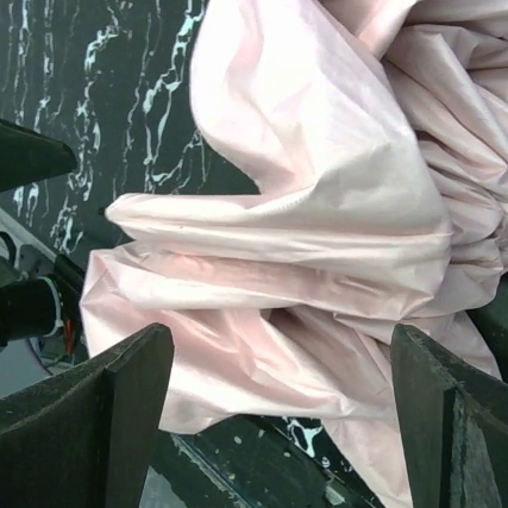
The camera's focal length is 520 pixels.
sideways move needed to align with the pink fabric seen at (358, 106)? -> Right 0.025 m.
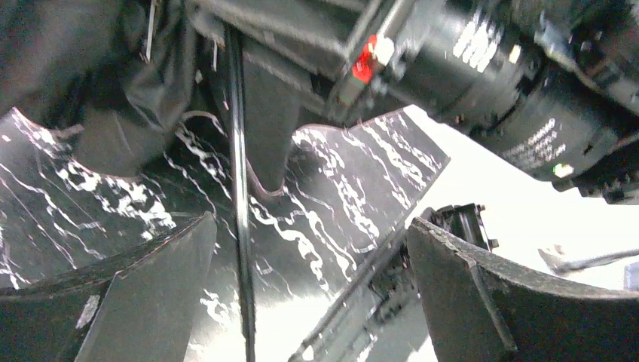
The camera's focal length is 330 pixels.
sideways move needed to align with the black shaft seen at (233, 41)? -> Left 0.037 m.
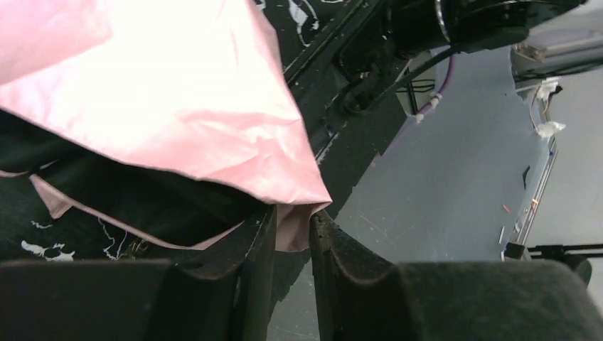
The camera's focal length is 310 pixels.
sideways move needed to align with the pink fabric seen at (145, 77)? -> Left 0.060 m.
